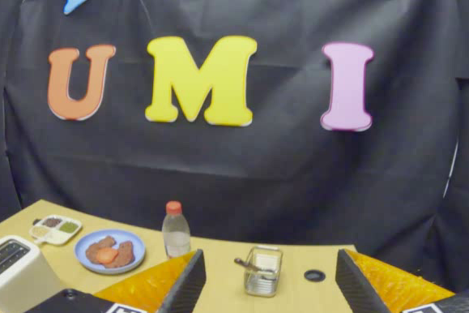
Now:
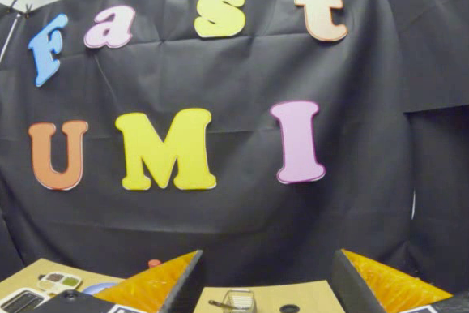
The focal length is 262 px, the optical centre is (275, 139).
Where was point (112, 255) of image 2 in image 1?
[121, 196]
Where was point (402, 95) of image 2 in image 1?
[456, 60]
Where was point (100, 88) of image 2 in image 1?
[135, 13]
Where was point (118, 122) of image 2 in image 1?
[151, 46]
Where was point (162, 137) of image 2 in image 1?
[198, 64]
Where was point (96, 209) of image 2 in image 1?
[111, 142]
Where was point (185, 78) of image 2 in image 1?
[231, 6]
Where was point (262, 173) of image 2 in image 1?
[304, 114]
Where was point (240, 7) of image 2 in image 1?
out of view
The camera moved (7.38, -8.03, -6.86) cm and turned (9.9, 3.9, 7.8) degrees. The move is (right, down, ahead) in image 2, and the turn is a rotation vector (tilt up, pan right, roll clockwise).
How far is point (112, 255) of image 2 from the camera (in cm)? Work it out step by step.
Same point in image 1: (121, 196)
Lens distortion: too large to triangulate
Depth by eye ≈ 77.9 cm
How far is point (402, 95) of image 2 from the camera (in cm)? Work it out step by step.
Same point in image 1: (456, 60)
Lens distortion: too large to triangulate
Depth by eye ≈ 84.9 cm
